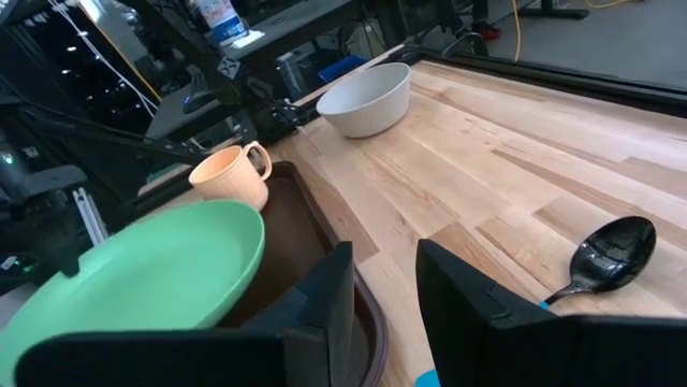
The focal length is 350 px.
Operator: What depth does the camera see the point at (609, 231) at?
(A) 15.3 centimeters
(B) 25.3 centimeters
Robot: B
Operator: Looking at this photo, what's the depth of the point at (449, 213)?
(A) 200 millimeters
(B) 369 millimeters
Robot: B
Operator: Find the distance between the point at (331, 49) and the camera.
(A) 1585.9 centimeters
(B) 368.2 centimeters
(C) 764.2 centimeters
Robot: B
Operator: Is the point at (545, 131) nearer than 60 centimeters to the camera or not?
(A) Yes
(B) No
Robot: A
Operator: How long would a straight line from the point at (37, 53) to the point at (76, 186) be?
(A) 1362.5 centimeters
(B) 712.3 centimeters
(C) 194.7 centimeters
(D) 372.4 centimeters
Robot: D
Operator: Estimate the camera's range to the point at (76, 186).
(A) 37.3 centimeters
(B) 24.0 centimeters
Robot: A
